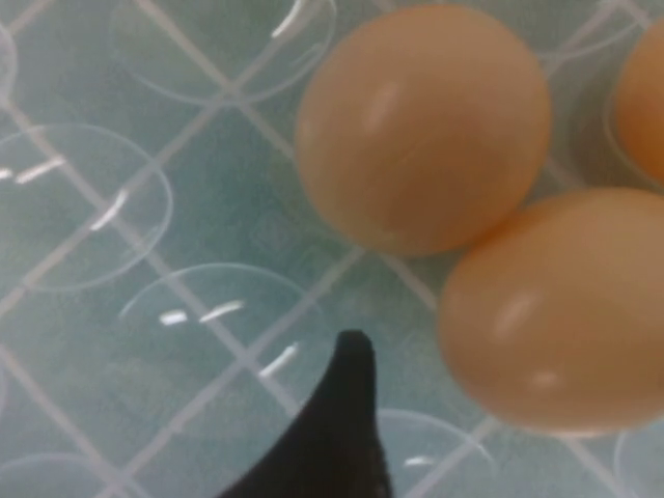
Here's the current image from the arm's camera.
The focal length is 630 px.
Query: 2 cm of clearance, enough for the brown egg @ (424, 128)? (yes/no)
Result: No.
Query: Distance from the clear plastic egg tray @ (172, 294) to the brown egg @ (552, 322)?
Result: Estimated: 8 cm.
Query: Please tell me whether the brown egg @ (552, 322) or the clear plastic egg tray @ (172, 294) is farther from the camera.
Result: The clear plastic egg tray, it's more distant.
